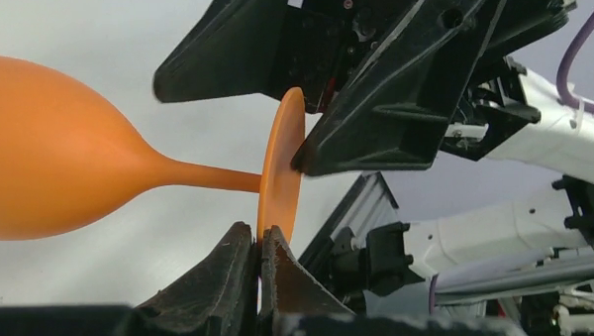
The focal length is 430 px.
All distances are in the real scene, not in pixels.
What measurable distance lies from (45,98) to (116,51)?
37.8cm

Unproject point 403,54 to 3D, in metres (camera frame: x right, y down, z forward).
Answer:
(0.040, -0.043, 0.165)

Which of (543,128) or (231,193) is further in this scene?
(231,193)

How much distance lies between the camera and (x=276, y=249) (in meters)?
0.113

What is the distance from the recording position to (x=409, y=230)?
57.8 cm

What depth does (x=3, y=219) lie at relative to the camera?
0.154 meters

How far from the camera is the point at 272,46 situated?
9.32 inches

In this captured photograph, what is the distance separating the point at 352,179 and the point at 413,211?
0.173 meters

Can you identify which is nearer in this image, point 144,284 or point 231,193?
point 144,284

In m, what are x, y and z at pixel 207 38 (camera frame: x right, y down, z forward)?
(-0.040, -0.058, 0.191)

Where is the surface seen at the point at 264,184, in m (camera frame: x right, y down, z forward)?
(-0.011, 0.006, 0.141)

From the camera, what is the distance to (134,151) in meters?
0.167

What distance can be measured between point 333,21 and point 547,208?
37.1 cm

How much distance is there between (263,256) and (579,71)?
2.571 ft

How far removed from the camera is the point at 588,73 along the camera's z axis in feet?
2.339

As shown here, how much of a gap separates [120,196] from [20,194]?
0.035m

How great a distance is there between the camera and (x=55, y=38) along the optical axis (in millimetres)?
443

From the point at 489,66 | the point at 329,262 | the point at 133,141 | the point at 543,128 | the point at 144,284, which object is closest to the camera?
the point at 133,141

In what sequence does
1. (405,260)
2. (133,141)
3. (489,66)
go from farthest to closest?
(405,260) → (489,66) → (133,141)

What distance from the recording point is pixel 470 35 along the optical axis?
17.9 cm

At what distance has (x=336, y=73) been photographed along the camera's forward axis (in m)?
0.229

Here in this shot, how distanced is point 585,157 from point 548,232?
0.137m
